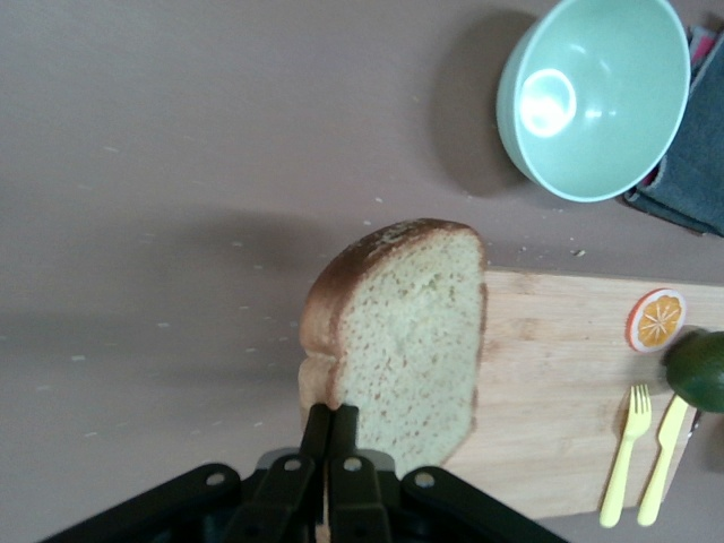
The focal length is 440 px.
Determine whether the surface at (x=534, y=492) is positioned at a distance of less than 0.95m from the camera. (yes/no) Yes
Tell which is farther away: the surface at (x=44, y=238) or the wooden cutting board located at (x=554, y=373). wooden cutting board located at (x=554, y=373)
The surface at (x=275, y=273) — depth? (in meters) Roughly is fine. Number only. 0.29
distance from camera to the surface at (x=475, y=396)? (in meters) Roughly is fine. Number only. 0.22
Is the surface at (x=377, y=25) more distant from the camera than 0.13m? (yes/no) Yes
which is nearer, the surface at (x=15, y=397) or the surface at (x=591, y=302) surface at (x=15, y=397)
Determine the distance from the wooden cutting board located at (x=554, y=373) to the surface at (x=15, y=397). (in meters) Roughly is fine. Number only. 0.38
